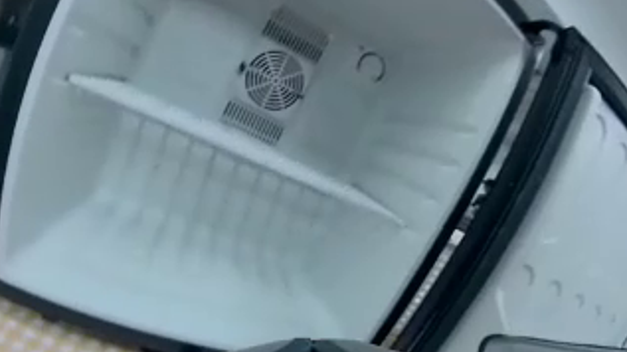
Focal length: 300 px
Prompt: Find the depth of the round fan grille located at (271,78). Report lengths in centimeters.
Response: ~38.4 centimeters.

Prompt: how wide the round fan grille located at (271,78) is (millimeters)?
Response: ~80 millimeters.

